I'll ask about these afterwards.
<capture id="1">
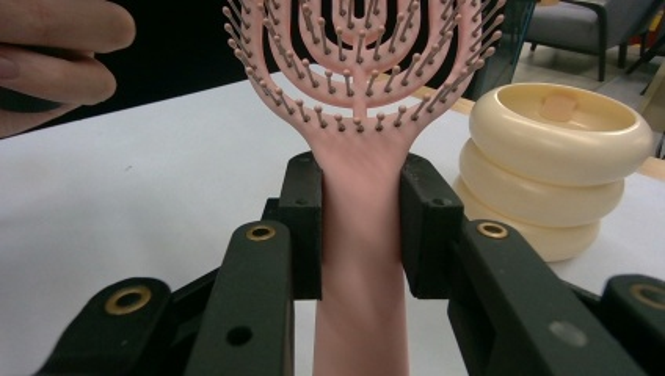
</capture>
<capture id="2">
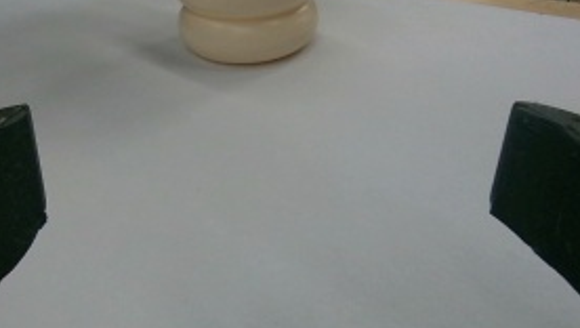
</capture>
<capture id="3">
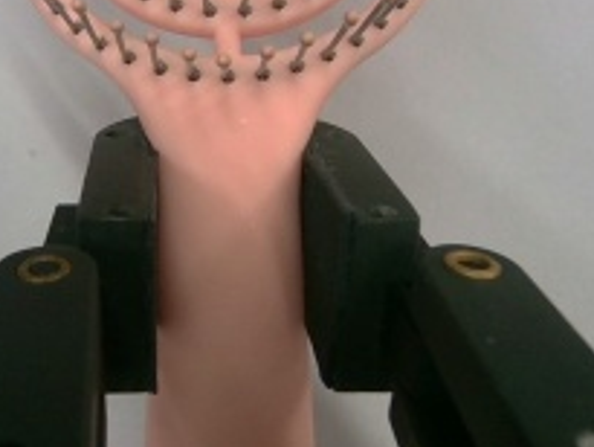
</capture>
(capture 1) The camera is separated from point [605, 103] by 9.0 inches.
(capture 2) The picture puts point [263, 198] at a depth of 8.2 inches.
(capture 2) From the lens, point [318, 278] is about 6.9 inches away.
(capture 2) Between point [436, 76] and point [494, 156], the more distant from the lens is point [436, 76].
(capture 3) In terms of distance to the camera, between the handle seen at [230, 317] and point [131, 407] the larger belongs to point [131, 407].
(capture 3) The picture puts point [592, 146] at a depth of 5.8 inches.
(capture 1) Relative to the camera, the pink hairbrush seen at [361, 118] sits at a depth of 3.7 inches.
